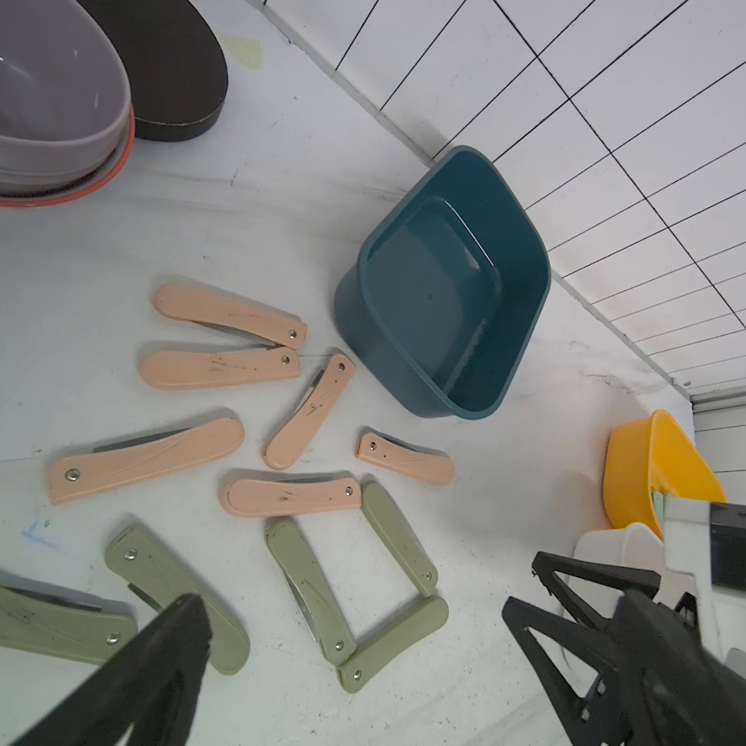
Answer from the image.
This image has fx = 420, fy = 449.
jaw tips to the bowl at (439,299) forward along the tool axis: 0.347 m
the bowl at (439,299) lateral side vs the fingertips: Right
